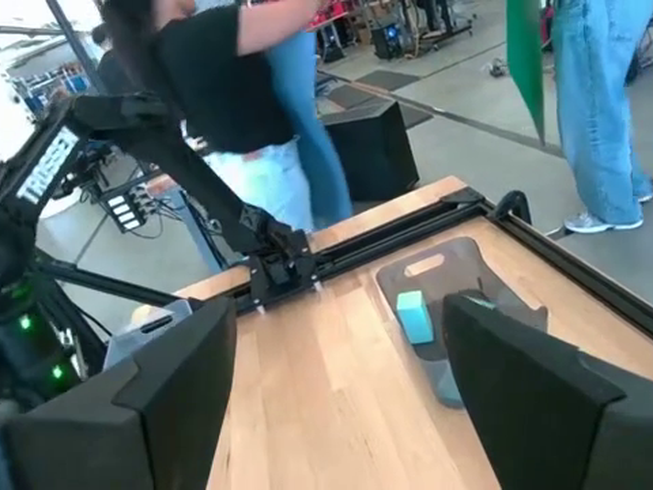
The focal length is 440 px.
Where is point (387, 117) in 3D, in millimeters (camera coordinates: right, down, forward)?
(345, -734, 2545)

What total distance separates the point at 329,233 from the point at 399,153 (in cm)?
188.5

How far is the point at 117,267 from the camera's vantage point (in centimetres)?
308.7

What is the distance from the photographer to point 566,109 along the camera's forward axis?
161.5 centimetres

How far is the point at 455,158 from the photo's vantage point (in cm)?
298.0

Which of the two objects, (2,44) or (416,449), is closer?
(416,449)

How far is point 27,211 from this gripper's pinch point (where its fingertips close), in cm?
39.4

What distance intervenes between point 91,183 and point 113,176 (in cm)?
10.2

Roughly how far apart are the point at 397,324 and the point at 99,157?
70.39 inches

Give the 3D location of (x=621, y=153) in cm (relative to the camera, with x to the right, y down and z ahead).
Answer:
(106.5, -33.3, 162.8)

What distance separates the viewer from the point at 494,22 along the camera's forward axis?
5.605 m

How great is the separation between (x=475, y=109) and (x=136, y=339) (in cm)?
354.4

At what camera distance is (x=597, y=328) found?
1.633 feet

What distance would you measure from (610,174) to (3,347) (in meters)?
1.905

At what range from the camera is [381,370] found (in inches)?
21.79

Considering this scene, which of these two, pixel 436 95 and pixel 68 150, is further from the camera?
pixel 436 95

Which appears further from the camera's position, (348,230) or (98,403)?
(348,230)

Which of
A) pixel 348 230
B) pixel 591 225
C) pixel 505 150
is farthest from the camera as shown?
pixel 505 150

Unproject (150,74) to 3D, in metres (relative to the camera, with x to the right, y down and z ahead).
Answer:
(-0.352, -0.340, 0.851)

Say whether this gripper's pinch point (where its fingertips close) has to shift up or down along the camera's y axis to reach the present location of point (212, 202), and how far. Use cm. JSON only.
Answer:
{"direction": "up", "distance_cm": 8.1}

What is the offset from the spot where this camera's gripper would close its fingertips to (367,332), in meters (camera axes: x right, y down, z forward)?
(0.052, 0.105, 0.512)

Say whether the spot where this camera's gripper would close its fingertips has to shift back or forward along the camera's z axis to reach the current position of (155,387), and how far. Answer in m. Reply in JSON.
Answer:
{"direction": "back", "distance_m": 0.048}

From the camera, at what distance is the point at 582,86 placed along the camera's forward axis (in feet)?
4.996

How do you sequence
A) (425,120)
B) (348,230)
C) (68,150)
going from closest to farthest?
(68,150) → (348,230) → (425,120)

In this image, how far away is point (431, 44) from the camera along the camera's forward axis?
5828 millimetres

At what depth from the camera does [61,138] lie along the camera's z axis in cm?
42.2

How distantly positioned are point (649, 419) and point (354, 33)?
675.1 cm
